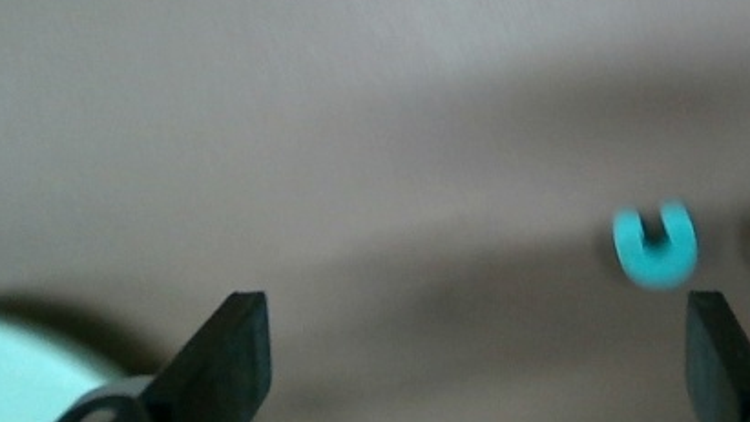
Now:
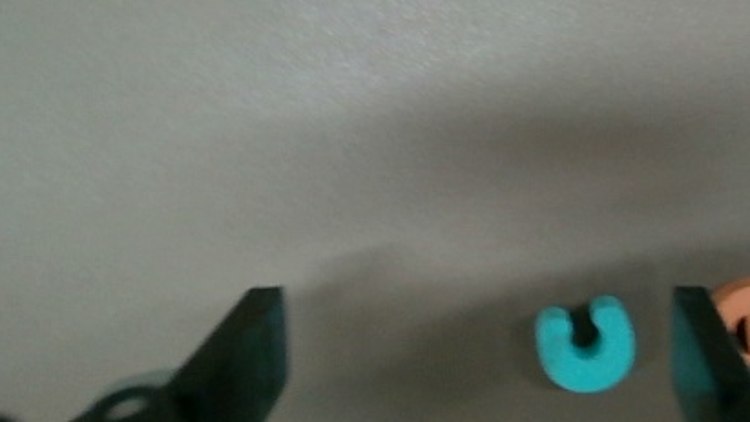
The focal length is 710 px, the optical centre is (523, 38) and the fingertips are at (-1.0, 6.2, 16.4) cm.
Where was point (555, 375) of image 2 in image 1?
[630, 272]
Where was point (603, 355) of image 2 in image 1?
[670, 257]
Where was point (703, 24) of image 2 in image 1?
out of view
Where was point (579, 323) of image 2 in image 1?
[649, 226]
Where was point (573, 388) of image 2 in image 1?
[646, 285]
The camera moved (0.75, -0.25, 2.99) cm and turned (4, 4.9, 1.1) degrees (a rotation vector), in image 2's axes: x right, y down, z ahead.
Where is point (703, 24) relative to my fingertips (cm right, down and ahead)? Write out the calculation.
Same point in image 1: out of view, so can't triangulate
Depth ≈ 19.4 cm
Right of the camera = (x − centre x) × depth / focal length = (703 − 523) × 19.4 / 710 = 4.9 cm
Down from the camera = (y − centre y) × depth / focal length = (24 − 38) × 19.4 / 710 = -0.4 cm
From the fingertips = (right, down, depth) − fingertips = (4.9, -0.4, 19.4) − (-1.0, 6.2, 16.4) = (5.9, -6.6, 3.0) cm
Between the fingers? no
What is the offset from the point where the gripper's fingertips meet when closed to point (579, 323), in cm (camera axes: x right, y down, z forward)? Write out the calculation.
Same point in image 1: (649, 226)
Lens distortion: small
Without the rotation = (649, 226) rotated by (-4, -4.9, -1.1) degrees = (593, 276)
Disparity in y = 276 − 323 = -47 px
Pixels from centre = 276 − 38 = 238 px
Depth = (focal length × move down − pixels from centre × move ahead) / disparity = (710 × (-0.25) − 238 × 2.99) / (-47) = (-177.5 − 711.62) / (-47) = -889.12 / (-47) = 18.9 cm
Right of the camera = (x − centre x) × depth / focal length = (579 − 523) × 18.9 / 710 = 1.5 cm
Down from the camera = (y − centre y) × depth / focal length = (323 − 38) × 18.9 / 710 = 7.6 cm
From the fingertips = (right, down, depth) − fingertips = (1.5, 7.6, 18.9) − (-1.0, 6.2, 16.4) = (2.5, 1.4, 2.5) cm
Between the fingers? no
